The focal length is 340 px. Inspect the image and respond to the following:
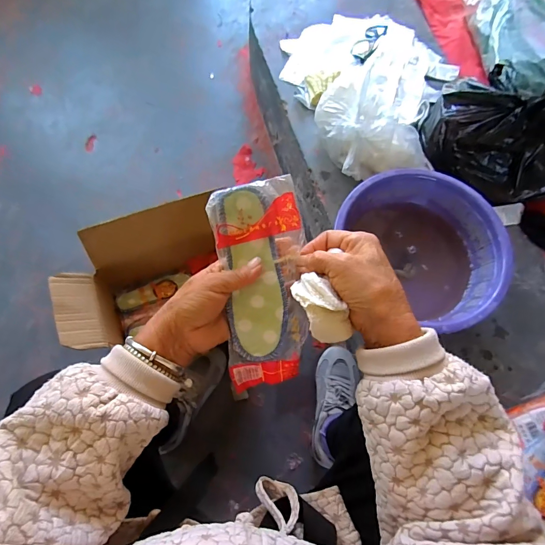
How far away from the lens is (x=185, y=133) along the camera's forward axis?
1023 millimetres

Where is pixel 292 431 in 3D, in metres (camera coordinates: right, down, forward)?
(0.042, 0.349, 0.723)

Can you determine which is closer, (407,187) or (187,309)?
(187,309)

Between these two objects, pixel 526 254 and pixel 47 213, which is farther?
pixel 47 213

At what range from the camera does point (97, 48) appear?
3.781 ft

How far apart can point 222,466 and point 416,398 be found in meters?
0.587

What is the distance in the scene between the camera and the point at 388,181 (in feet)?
2.132

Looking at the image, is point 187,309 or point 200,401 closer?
point 187,309

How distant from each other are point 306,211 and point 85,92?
800mm

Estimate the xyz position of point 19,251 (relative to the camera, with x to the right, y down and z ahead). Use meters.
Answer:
(-0.629, -0.050, 0.841)

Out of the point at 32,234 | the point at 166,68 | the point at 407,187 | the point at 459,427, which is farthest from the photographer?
the point at 166,68

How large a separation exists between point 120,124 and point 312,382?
90.5cm

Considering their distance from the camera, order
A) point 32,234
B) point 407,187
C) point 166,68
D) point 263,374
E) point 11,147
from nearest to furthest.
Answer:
point 263,374
point 407,187
point 32,234
point 11,147
point 166,68

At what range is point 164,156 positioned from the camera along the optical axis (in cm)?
98.7

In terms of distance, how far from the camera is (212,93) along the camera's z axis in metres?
1.087

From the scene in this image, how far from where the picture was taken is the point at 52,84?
107.4 centimetres

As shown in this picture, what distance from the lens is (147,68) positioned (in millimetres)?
1133

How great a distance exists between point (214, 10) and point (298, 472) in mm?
1403

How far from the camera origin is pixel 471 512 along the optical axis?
24.8 centimetres

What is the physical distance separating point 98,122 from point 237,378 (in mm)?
991

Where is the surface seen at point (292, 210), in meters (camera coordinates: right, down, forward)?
(0.018, -0.056, 0.327)

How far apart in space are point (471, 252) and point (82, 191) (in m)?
0.917

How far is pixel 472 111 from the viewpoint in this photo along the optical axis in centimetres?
68.7
